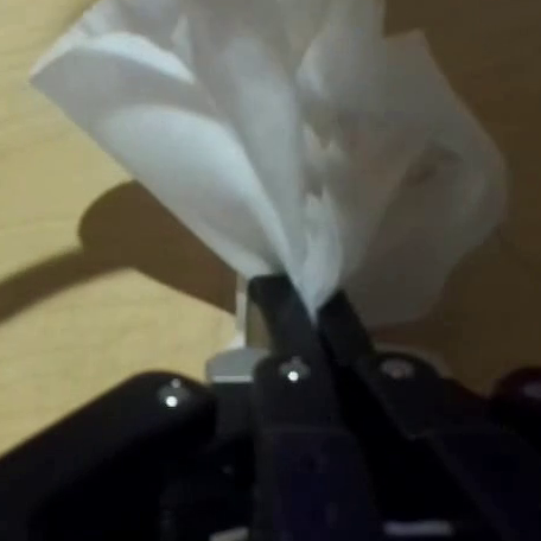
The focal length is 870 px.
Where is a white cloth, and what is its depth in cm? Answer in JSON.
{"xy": [259, 114], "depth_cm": 15.3}
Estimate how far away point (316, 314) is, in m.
0.15
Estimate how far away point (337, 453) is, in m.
0.10
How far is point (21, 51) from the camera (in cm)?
25.1
